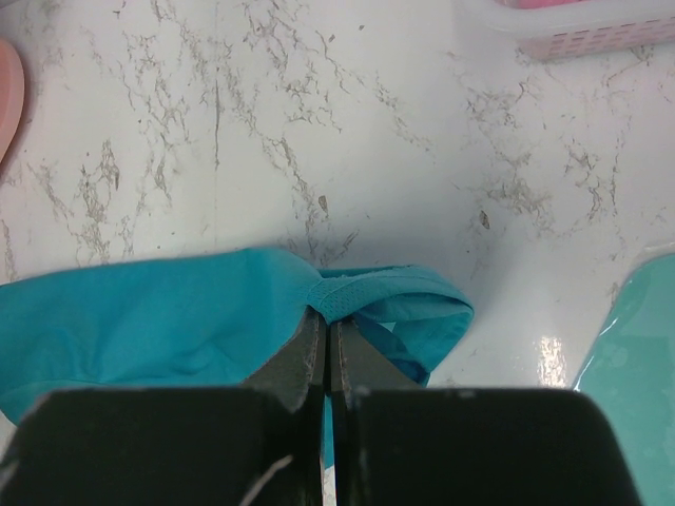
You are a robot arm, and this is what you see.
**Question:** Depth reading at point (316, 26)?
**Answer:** 35.9 centimeters

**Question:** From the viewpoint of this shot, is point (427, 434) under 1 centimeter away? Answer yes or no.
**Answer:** No

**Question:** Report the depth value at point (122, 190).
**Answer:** 43.9 centimeters

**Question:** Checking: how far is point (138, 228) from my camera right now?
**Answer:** 42.6 centimeters

